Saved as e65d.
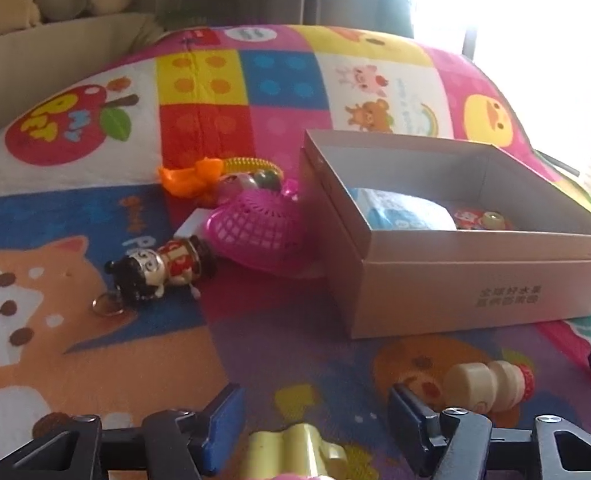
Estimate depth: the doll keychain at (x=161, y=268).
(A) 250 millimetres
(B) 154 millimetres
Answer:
A
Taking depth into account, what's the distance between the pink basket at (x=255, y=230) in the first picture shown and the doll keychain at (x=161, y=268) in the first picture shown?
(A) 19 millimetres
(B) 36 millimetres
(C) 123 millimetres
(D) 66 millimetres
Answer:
D
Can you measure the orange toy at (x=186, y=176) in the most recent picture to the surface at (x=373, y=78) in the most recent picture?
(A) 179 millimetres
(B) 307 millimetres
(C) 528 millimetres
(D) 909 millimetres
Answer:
B
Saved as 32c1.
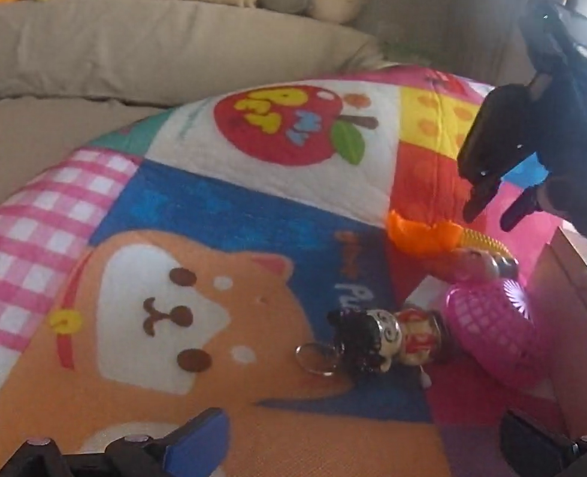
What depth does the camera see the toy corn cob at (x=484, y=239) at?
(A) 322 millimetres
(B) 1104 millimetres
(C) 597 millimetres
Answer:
A
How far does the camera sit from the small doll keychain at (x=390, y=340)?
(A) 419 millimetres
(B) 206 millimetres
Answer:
B
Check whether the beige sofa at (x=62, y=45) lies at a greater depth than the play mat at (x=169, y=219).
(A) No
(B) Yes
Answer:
B
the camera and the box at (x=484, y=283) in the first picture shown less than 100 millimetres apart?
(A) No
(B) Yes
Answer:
A
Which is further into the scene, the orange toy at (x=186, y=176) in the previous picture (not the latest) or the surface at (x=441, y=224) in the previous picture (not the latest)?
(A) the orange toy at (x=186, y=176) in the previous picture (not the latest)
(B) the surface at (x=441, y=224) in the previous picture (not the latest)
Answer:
A
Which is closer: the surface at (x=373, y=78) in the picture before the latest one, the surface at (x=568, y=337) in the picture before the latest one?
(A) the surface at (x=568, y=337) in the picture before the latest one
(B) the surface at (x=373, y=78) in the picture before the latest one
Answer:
A
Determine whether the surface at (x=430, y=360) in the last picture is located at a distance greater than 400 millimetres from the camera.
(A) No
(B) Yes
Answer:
A
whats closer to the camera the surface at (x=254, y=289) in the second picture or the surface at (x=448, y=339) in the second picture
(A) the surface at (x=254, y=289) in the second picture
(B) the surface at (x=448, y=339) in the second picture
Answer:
B
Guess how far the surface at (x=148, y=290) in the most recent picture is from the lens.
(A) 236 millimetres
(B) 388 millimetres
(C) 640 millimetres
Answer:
A
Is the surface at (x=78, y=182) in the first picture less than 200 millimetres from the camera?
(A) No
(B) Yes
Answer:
A
